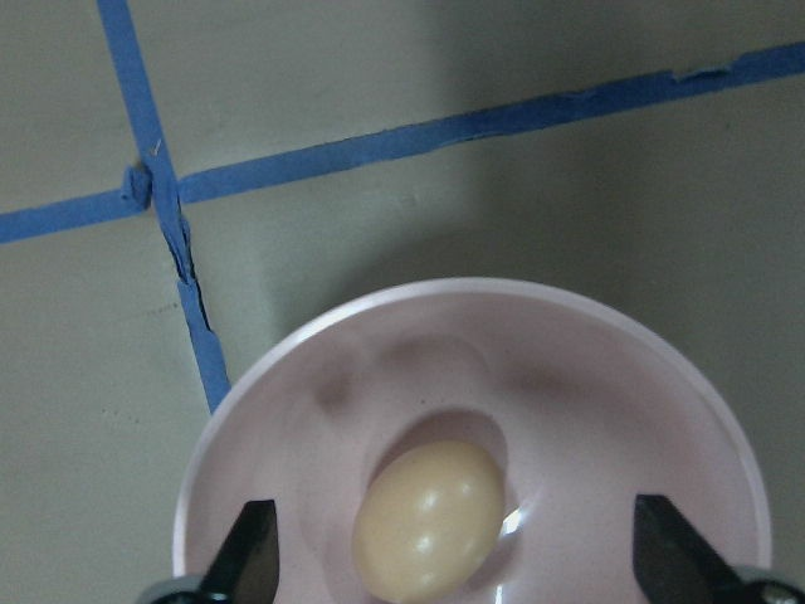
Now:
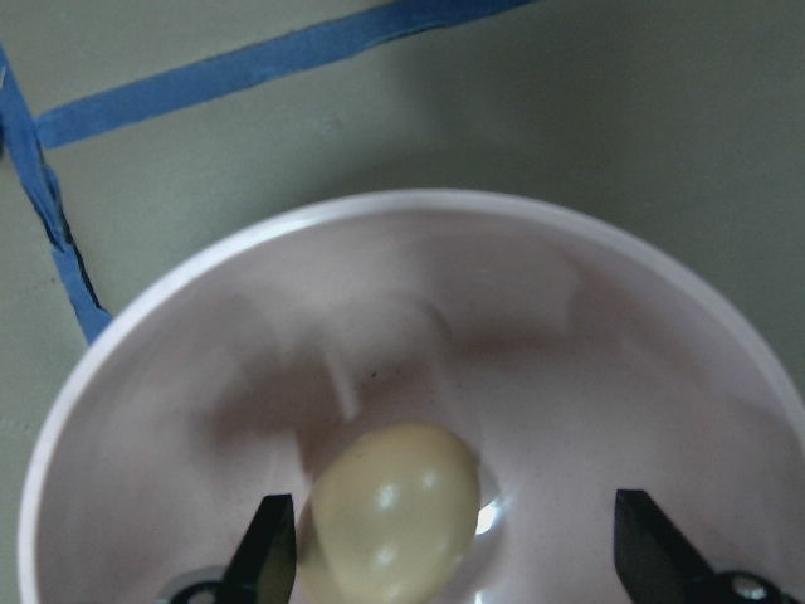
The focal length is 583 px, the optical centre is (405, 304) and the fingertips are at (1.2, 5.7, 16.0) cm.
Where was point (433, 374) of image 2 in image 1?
[471, 403]
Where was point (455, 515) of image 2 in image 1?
[482, 519]
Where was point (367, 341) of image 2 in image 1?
[420, 376]
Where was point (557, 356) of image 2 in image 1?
[574, 399]
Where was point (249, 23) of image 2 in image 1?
[352, 121]
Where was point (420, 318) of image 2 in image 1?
[464, 360]
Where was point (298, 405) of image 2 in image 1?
[362, 421]
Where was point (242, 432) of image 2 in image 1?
[319, 438]
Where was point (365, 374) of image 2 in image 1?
[416, 401]
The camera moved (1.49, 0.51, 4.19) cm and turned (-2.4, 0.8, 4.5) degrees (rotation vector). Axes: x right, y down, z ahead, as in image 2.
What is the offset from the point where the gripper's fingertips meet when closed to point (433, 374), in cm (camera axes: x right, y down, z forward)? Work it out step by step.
Match in image 1: (471, 403)
Lens distortion: small
Without the rotation = (471, 403) rotated by (2.4, -0.8, -4.5) degrees = (469, 373)
Parallax in x = 469 - 433 = 36 px
Pixels from centre = 469 - 405 = 64 px
Depth = (focal length × move right - pixels from centre × move ahead) / parallax = (583 × 1.49 - 64 × 4.19) / 36 = (868.67 - 268.16) / 36 = 600.51 / 36 = 16.7 cm
Right of the camera = (x - centre x) × depth / focal length = (433 - 405) × 16.7 / 583 = 0.8 cm
Down from the camera = (y - centre y) × depth / focal length = (374 - 304) × 16.7 / 583 = 2.0 cm
Offset = (right, down, depth) - fingertips = (0.8, 2.0, 16.7) - (1.2, 5.7, 16.0) = (-0.4, -3.7, 0.7) cm
Is that point where the fingertips would close? no
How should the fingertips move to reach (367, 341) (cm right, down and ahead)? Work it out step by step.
Match in image 1: (420, 376)
Lens distortion: small
Without the rotation = (420, 376) rotated by (2.4, -0.8, -4.5) degrees = (416, 350)
Parallax in x = 416 - 367 = 49 px
Pixels from centre = 416 - 405 = 11 px
Depth = (focal length × move right - pixels from centre × move ahead) / parallax = (583 × 1.49 - 11 × 4.19) / 49 = (868.67 - 46.09) / 49 = 822.58 / 49 = 16.8 cm
Right of the camera = (x - centre x) × depth / focal length = (367 - 405) × 16.8 / 583 = -1.1 cm
Down from the camera = (y - centre y) × depth / focal length = (341 - 304) × 16.8 / 583 = 1.1 cm
Offset = (right, down, depth) - fingertips = (-1.1, 1.1, 16.8) - (1.2, 5.7, 16.0) = (-2.3, -4.6, 0.8) cm
Is that point where the fingertips would close? no
